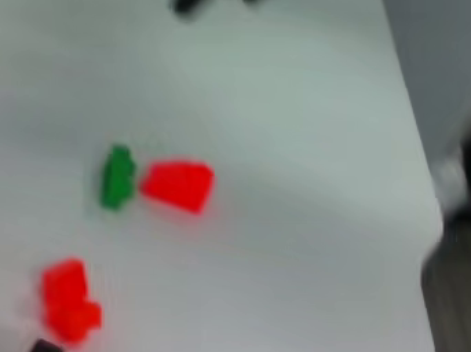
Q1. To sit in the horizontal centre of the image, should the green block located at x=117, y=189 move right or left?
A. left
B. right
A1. B

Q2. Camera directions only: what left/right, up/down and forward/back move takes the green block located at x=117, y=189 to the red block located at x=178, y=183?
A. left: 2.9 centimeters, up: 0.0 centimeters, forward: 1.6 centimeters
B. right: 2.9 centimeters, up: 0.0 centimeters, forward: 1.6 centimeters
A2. B

